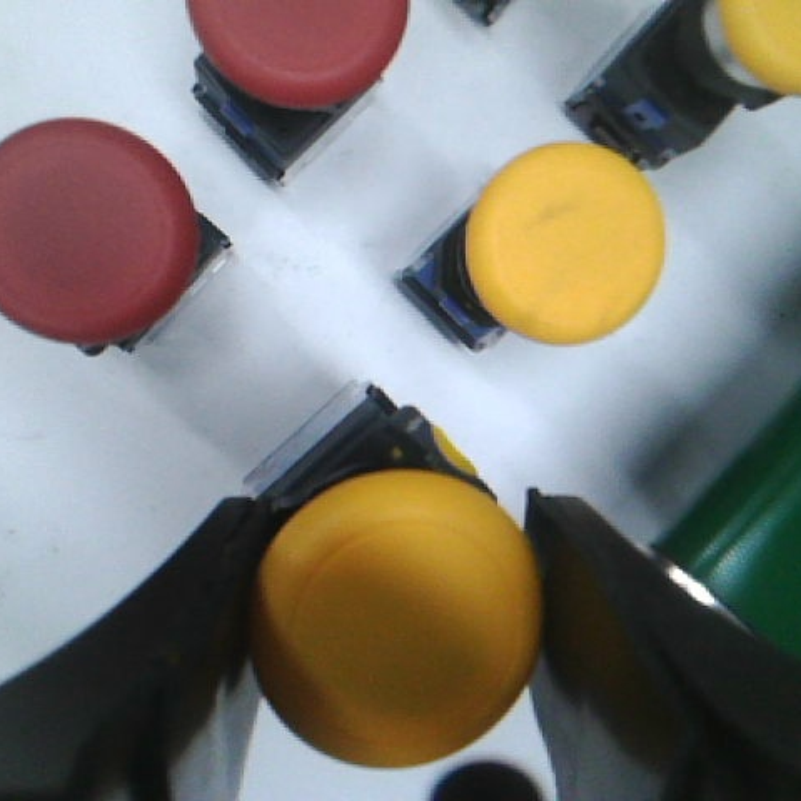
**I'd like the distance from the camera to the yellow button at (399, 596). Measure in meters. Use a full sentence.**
The yellow button at (399, 596) has a depth from the camera of 0.100 m.

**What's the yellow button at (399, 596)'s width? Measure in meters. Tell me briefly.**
For the yellow button at (399, 596), the width is 0.036 m.

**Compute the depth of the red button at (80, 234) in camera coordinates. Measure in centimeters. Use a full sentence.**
Looking through the camera, the red button at (80, 234) is about 13.7 cm away.

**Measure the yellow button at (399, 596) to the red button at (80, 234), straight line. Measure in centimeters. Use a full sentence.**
A straight line from the yellow button at (399, 596) to the red button at (80, 234) would be 8.1 cm long.

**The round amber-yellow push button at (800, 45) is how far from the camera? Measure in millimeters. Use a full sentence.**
From the viewpoint of this photo, the round amber-yellow push button at (800, 45) is 154 mm away.

